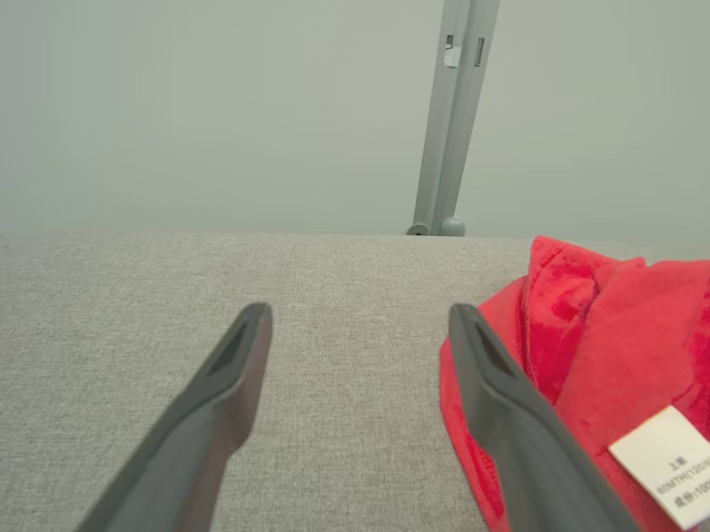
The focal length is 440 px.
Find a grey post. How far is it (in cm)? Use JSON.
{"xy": [448, 107], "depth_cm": 61.5}
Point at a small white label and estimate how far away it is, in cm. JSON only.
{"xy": [679, 466], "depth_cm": 13.2}
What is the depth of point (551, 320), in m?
0.213
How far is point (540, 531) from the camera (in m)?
0.063
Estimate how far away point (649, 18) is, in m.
0.569
